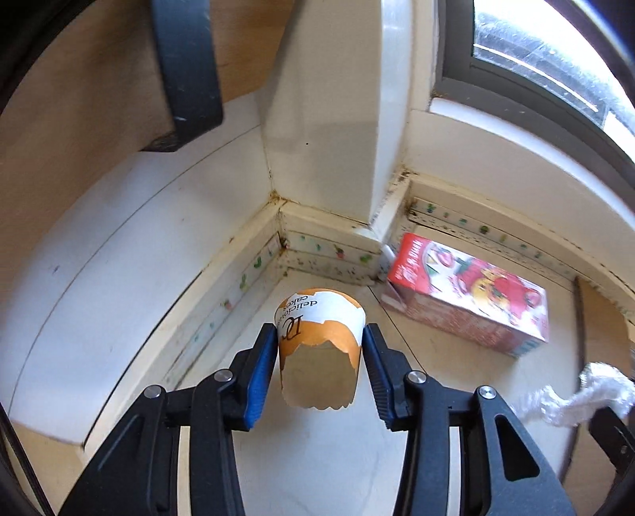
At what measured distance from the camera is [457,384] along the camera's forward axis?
131mm

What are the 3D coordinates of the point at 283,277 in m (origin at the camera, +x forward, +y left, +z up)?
(0.191, 0.025, -0.006)

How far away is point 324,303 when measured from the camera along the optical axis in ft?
0.335

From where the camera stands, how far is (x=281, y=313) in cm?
10.7

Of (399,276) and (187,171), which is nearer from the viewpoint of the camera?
(187,171)

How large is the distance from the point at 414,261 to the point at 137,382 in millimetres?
197

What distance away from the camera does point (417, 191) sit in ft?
0.659

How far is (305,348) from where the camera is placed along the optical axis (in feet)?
0.272

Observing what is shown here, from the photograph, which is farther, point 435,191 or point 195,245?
point 435,191

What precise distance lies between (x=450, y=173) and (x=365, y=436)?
0.213 metres

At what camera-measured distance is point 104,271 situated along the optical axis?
0.299ft

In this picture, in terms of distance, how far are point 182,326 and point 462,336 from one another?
19.1cm

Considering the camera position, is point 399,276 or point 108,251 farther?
point 399,276

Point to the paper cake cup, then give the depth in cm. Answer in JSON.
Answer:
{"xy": [319, 345], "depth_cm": 8.2}

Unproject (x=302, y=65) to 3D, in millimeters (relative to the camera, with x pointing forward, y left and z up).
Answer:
(85, 6, 95)

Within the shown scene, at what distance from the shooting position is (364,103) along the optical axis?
0.091 m

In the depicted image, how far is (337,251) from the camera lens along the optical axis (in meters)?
0.166

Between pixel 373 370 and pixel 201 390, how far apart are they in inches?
2.41
